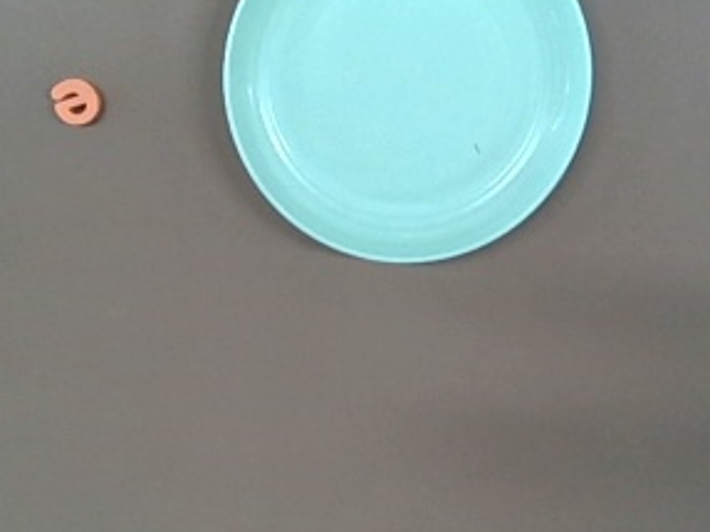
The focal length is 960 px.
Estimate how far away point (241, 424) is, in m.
0.59
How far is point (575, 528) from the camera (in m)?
0.61
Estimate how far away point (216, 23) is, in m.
0.53
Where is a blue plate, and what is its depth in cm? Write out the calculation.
Location: (404, 72)
Opposite edges: (226, 75), (590, 75)
Apparent span = 590 - 226 = 364 px
Real span ≈ 19.7 cm
Distance = focal length * real span / apparent span = 960 * 19.7 / 364 = 52.0 cm
